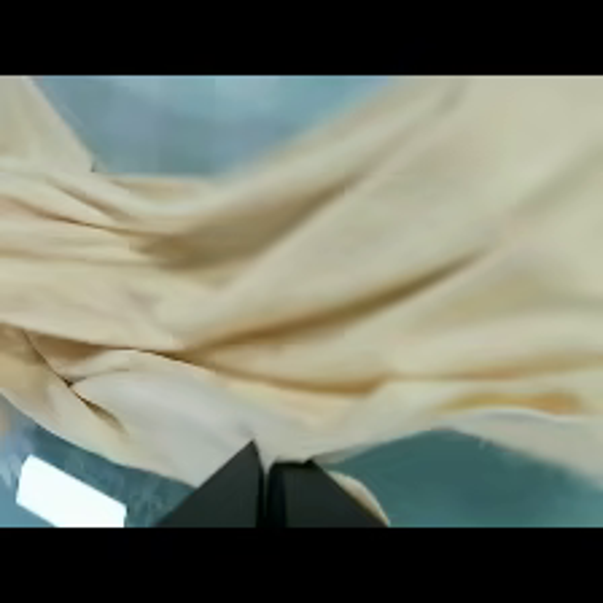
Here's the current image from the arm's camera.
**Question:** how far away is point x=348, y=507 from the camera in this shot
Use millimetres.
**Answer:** About 141 mm.

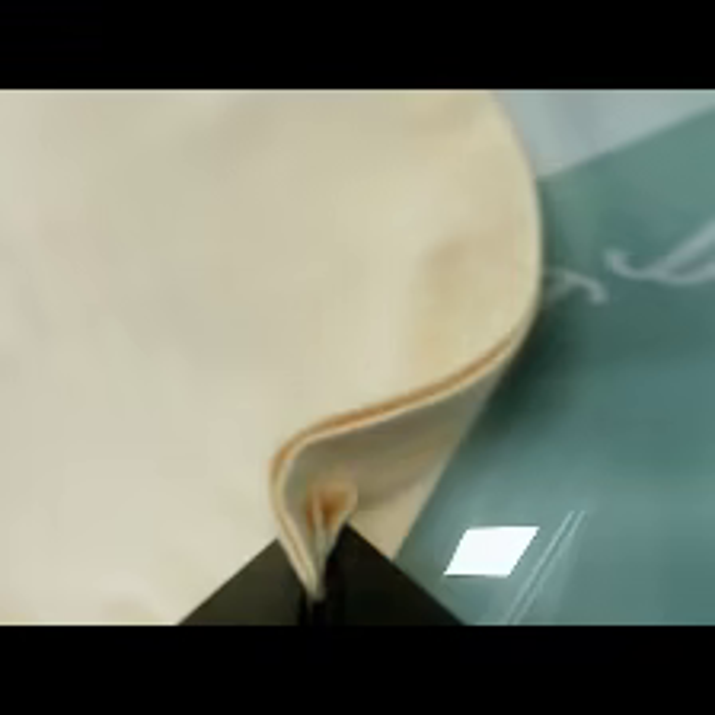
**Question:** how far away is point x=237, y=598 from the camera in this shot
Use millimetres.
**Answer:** About 140 mm.

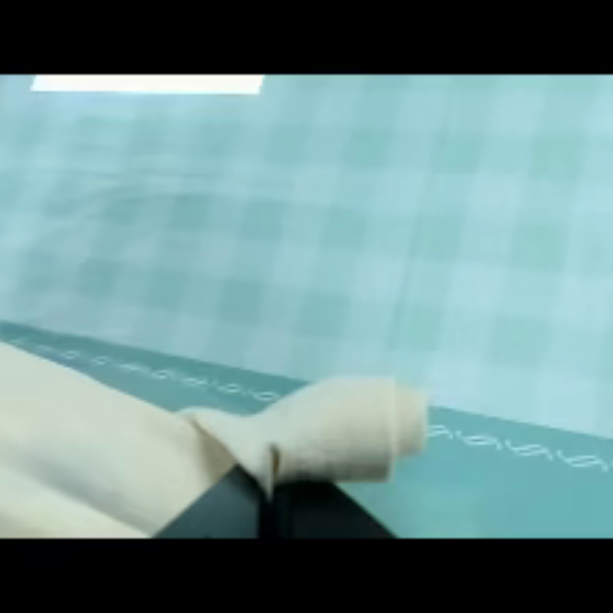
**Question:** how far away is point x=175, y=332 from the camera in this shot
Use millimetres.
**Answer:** About 574 mm.

